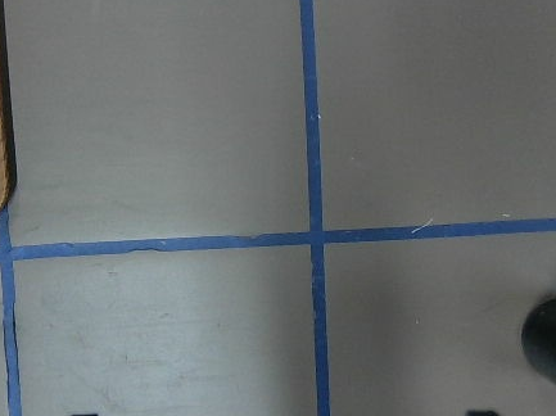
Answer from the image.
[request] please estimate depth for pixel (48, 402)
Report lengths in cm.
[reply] roughly 45.4 cm
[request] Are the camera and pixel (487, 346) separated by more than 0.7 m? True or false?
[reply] false
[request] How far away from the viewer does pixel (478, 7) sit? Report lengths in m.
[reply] roughly 0.460 m
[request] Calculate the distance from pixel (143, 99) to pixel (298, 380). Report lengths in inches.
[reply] roughly 9.8 in
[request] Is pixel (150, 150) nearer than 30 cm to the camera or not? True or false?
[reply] false
